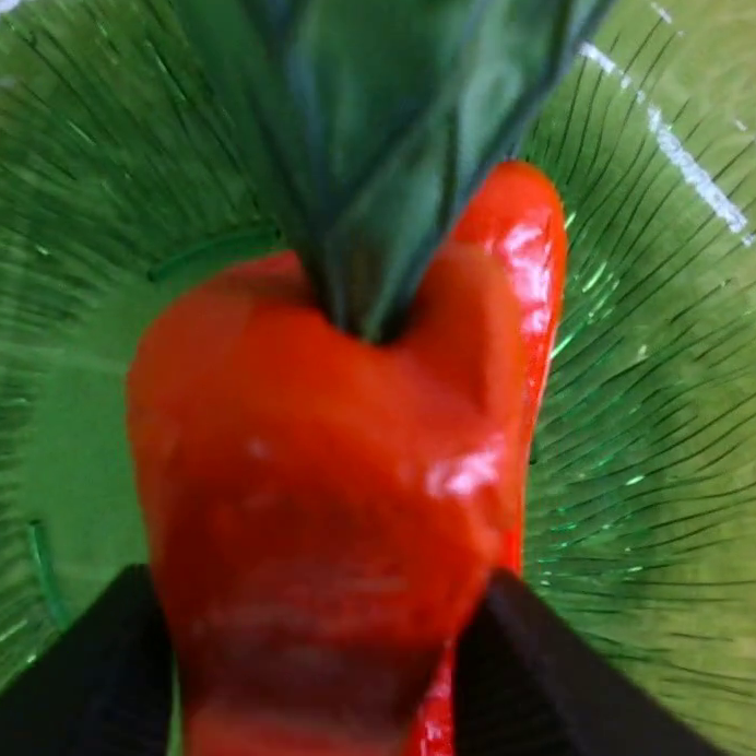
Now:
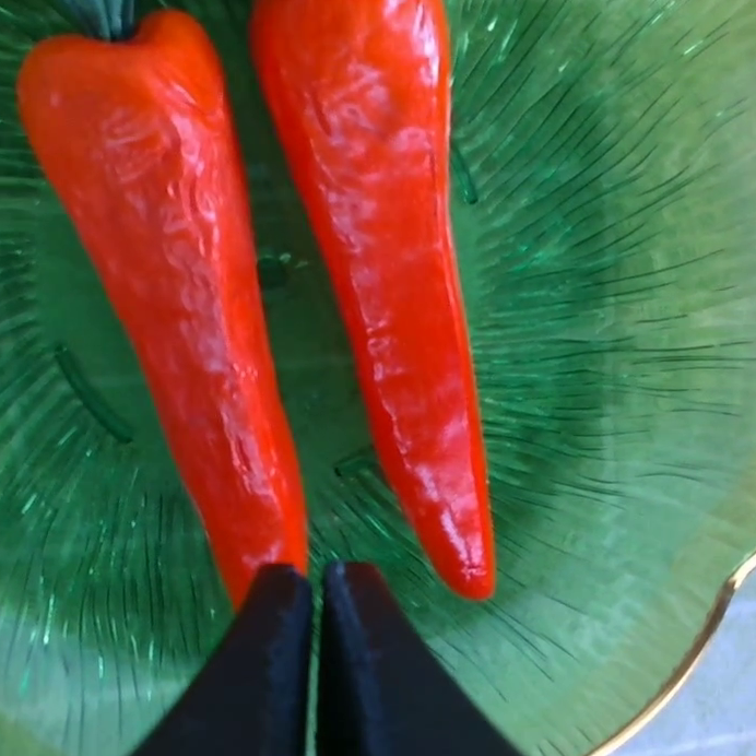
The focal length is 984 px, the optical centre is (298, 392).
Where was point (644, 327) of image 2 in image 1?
[679, 641]
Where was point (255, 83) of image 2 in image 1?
hidden
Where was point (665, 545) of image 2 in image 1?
out of view
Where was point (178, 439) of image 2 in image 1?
hidden
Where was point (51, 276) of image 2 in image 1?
[49, 436]
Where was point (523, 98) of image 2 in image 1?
[605, 369]
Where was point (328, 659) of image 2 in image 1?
on the gripper
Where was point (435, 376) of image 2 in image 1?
hidden
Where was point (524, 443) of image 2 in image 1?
hidden
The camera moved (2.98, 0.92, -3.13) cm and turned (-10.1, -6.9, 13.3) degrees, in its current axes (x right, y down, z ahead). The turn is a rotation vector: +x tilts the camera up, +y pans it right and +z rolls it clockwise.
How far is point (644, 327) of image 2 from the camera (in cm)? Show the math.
Match in image 1: (679, 641)
Lens distortion: small
Corrected for the turn = (679, 641) rotated by (10.1, 6.9, -13.3) degrees = (842, 362)
Disparity in x = 842 - 644 = 198 px
Pixels from centre = 842 - 298 = 544 px
Depth = (focal length * move right - pixels from centre * move ahead) / disparity = (984 * 2.98 - 544 * (-3.13)) / 198 = (2932.32 - (-1702.72)) / 198 = 4635.04 / 198 = 23.4 cm
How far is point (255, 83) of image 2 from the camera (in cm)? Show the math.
Match in image 1: hidden, so can't triangulate
Depth by eye ~ 21.3 cm
